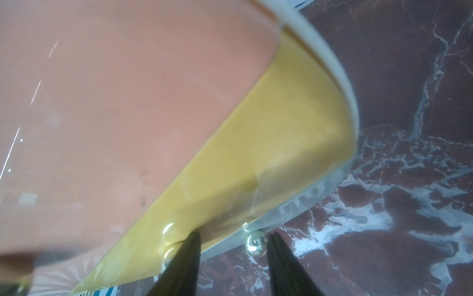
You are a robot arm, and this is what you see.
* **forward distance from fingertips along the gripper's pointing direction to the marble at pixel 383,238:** 32 millimetres.
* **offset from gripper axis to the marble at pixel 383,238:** 128 millimetres right; 41 millimetres down.
